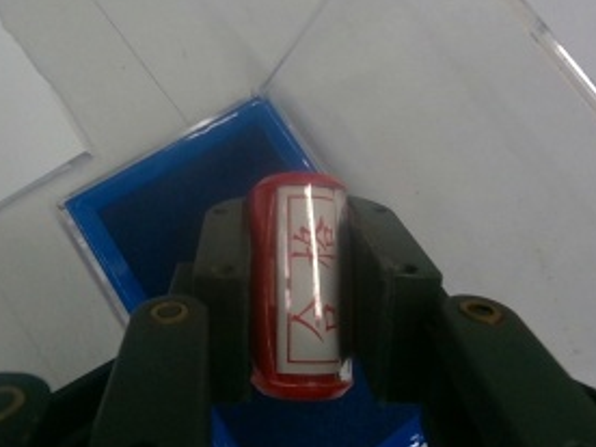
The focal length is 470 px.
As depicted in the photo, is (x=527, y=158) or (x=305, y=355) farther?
(x=527, y=158)

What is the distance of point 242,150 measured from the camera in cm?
16.9

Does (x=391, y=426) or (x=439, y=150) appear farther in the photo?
(x=439, y=150)

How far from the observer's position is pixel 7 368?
15.2 cm

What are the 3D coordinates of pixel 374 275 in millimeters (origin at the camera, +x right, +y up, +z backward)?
(13, -9, -80)

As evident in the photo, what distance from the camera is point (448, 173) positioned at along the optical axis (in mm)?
202

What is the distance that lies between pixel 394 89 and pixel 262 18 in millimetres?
65

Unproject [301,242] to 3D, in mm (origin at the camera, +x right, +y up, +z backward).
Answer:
(0, -4, -91)

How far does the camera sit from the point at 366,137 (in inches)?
7.79

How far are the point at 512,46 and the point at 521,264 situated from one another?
0.102 meters

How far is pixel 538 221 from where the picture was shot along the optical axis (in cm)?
20.5

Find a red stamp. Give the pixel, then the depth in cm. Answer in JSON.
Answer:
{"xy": [301, 286], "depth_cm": 8.9}

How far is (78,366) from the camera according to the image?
157 millimetres

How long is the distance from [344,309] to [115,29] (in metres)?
0.161

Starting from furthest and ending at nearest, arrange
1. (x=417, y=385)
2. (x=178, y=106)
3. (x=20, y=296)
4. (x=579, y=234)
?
(x=579, y=234)
(x=178, y=106)
(x=20, y=296)
(x=417, y=385)

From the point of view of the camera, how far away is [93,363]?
0.518 feet

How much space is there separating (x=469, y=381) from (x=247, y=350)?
0.111 ft

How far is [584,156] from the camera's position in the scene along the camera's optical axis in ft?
0.713

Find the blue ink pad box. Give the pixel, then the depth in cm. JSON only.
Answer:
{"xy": [154, 197], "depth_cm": 15.9}
